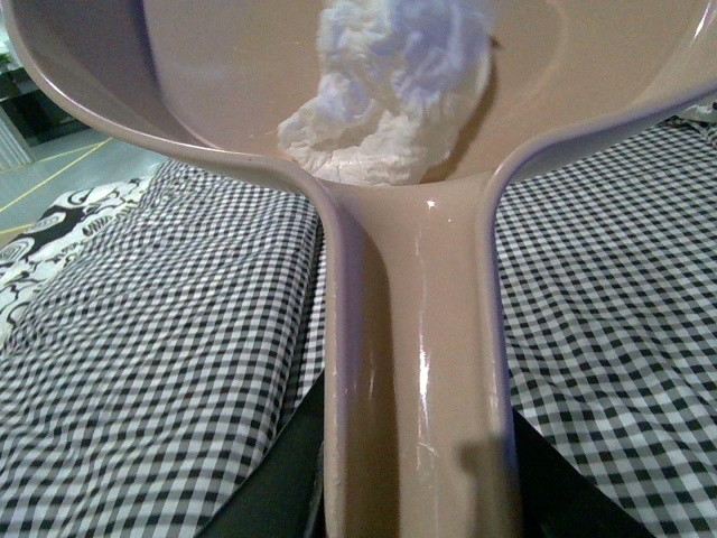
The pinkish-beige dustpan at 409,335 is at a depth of 84 mm.
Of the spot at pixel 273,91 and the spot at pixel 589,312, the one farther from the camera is the spot at pixel 589,312.
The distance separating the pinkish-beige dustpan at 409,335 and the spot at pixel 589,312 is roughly 543 mm.
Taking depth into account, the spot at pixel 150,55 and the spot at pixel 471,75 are 121 mm apart.
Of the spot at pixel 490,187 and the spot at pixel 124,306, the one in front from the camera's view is the spot at pixel 490,187.
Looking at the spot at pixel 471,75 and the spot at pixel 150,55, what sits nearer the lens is the spot at pixel 471,75.
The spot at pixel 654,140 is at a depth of 889 mm.
